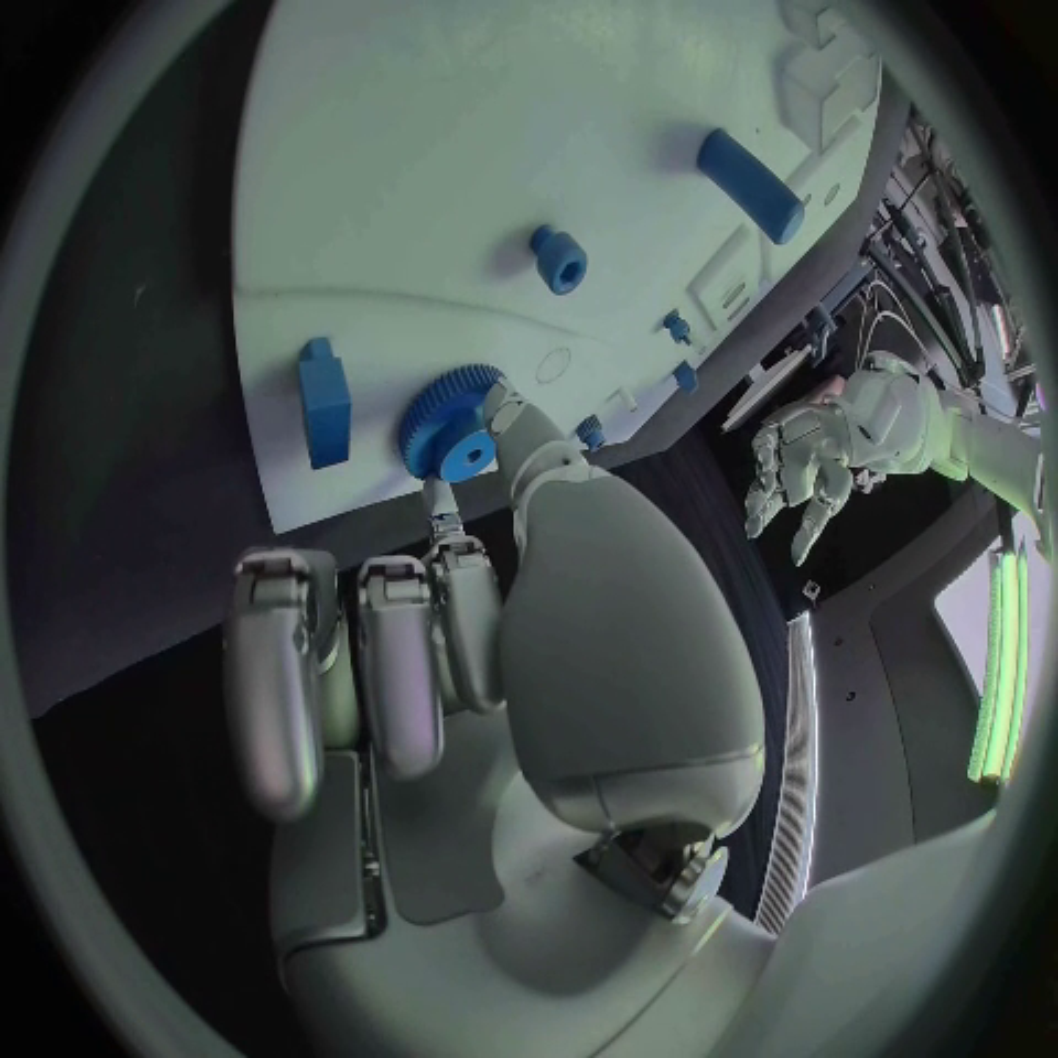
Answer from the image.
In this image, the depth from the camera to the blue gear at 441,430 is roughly five inches.
